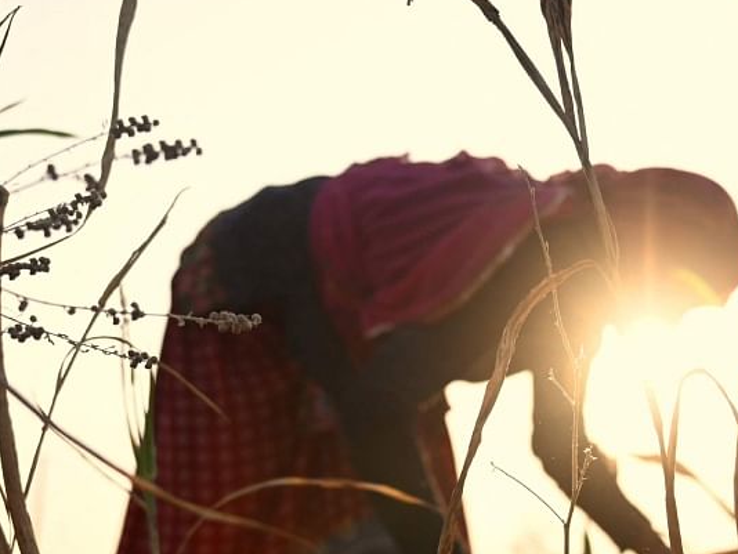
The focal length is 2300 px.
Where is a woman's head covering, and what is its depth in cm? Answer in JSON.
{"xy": [485, 218], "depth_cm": 348.0}
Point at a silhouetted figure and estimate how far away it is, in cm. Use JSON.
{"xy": [368, 416], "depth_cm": 355.2}
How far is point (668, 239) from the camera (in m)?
3.49
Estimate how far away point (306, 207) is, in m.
3.62
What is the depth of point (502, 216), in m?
3.48
